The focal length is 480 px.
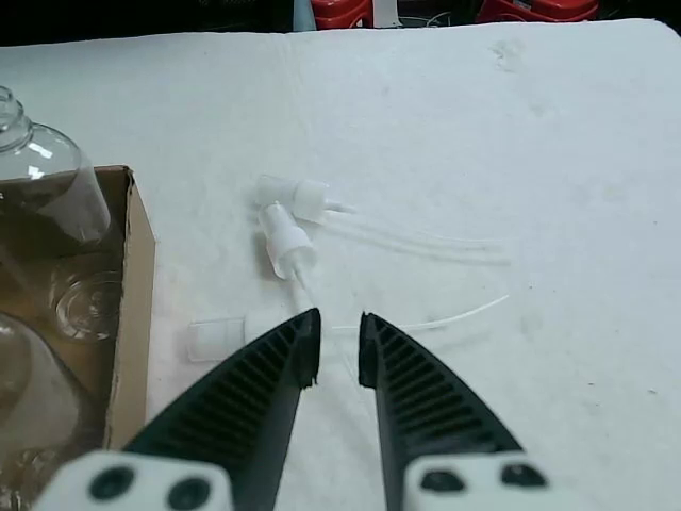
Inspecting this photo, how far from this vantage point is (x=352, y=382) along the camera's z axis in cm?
21.4

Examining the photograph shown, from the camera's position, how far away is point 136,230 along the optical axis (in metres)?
0.21

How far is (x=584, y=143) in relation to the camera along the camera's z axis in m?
0.34

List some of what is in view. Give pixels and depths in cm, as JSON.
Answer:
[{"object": "loose spray tops", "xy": [218, 334], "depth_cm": 22.4}, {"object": "box wall", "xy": [133, 277], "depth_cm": 19.6}]

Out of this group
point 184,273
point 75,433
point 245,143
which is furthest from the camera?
point 245,143

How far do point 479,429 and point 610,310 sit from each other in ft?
0.64

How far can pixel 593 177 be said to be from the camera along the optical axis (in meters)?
0.32

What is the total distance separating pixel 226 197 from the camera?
0.922 feet

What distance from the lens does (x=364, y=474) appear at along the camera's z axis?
0.623ft

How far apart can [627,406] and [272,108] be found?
27.7 centimetres

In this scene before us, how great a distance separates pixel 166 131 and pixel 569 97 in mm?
301

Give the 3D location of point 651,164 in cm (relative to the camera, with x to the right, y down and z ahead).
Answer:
(20.8, -6.3, 33.1)

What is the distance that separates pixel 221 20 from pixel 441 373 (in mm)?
535

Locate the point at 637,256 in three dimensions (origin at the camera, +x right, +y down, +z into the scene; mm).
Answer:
(165, 0, 276)

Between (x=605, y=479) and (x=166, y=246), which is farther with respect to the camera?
(x=166, y=246)

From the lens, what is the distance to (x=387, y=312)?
238 mm

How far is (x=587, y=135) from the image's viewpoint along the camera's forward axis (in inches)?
13.64

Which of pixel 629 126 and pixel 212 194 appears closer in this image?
pixel 212 194
